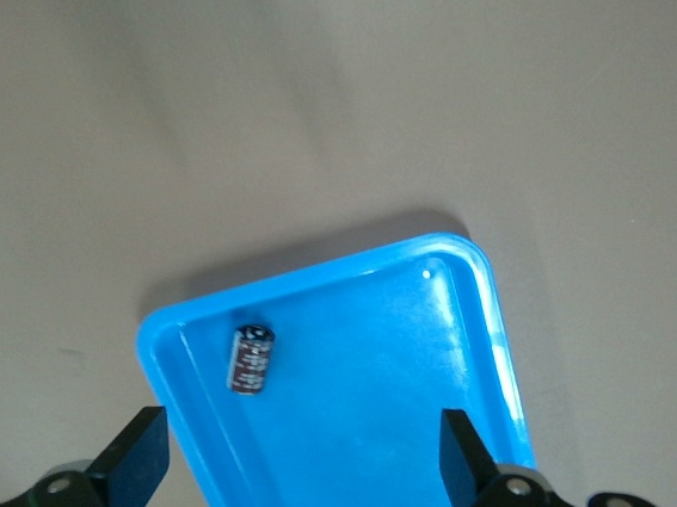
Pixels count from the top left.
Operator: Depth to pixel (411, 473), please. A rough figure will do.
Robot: About 390 mm
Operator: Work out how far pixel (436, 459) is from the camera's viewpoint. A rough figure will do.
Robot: About 384 mm
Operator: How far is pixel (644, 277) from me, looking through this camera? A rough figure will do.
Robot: About 337 mm
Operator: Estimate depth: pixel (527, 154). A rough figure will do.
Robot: About 317 mm
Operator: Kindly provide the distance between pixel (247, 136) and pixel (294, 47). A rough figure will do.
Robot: About 67 mm
